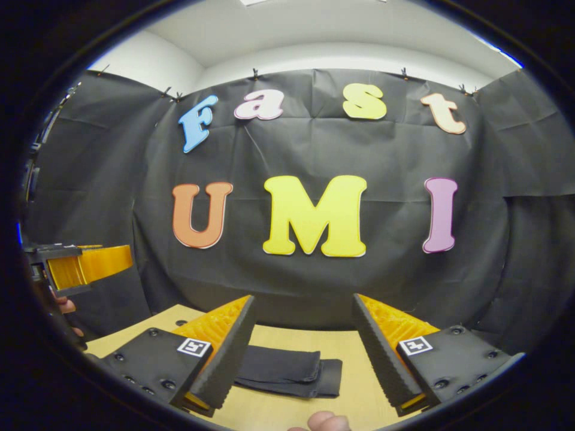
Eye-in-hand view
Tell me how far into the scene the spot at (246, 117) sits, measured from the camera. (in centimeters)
about 70.0 cm
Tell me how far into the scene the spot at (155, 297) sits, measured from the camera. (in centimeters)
about 60.8 cm
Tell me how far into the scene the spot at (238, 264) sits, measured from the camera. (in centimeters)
about 65.6 cm
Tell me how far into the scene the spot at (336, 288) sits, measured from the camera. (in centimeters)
about 58.0 cm
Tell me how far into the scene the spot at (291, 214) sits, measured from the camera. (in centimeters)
about 62.7 cm
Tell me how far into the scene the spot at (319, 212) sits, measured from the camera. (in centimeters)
about 61.1 cm
